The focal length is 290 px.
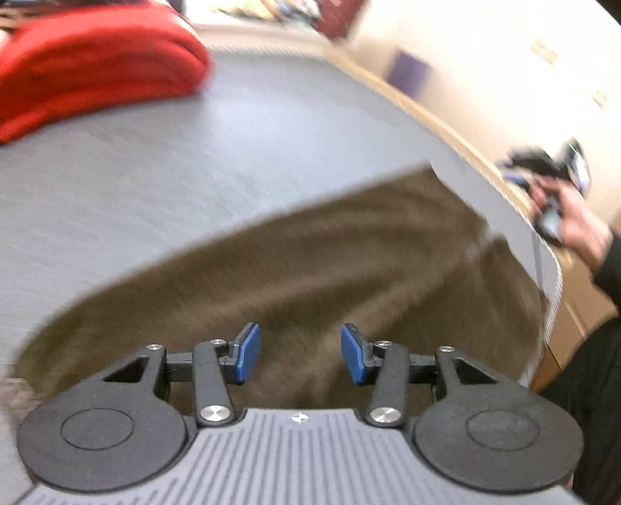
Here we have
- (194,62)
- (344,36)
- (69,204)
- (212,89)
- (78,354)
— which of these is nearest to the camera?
(78,354)

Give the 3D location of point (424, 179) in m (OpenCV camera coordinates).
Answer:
(0.256, -0.181, 0.571)

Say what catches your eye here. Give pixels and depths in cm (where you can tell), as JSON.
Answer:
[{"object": "folded red blanket", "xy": [89, 66]}, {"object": "grey quilted mattress", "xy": [193, 155], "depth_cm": 44.8}]

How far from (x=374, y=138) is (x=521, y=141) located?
1.054 meters

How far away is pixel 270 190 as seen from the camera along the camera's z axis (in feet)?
1.427

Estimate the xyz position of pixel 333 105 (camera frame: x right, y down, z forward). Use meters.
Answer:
(0.076, -0.440, 0.718)

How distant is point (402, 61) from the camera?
1.278 metres

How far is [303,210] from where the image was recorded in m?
0.403

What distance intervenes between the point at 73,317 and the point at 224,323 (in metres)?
0.170

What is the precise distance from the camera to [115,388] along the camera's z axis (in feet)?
0.210

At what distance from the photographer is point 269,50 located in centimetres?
100.9

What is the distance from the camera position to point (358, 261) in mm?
365

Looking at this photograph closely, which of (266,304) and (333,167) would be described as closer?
(266,304)

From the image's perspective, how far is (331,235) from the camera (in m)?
0.382

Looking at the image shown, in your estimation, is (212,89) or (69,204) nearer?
(69,204)

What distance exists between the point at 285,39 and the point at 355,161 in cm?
104.0

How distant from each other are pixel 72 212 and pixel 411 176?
0.627 metres

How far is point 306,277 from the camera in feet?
1.078
